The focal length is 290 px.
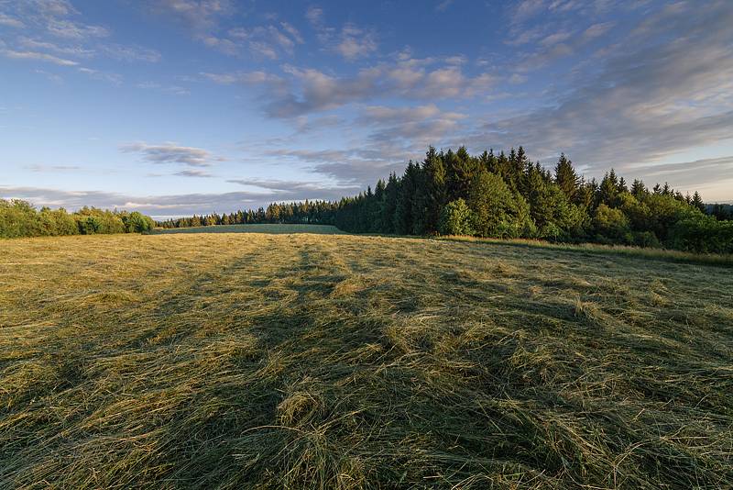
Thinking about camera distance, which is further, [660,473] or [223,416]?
[223,416]

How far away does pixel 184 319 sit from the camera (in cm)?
469

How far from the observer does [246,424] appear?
7.30 ft

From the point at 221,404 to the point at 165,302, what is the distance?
4466 millimetres

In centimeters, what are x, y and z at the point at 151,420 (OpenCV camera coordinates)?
(-169, 138, 228)

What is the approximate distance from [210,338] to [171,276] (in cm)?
616

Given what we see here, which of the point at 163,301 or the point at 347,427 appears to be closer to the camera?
the point at 347,427

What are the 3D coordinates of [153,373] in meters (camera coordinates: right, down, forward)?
(-2.19, 1.31, 2.99)

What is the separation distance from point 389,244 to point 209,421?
16.7 meters

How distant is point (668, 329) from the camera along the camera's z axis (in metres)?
3.98

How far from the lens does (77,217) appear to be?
43.0 meters

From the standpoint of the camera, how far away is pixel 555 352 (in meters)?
3.22

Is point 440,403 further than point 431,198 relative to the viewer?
No

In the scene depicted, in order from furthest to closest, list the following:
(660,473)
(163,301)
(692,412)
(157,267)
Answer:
1. (157,267)
2. (163,301)
3. (692,412)
4. (660,473)

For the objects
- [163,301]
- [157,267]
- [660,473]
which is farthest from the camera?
[157,267]

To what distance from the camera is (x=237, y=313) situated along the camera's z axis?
16.3ft

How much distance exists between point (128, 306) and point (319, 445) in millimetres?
5673

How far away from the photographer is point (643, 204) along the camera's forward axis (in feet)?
132

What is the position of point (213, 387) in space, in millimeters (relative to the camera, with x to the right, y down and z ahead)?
(-1422, 1328, 2711)

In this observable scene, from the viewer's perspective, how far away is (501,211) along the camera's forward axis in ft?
118

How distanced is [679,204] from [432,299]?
183 ft

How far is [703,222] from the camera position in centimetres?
1742

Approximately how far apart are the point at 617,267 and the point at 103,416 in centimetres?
1304
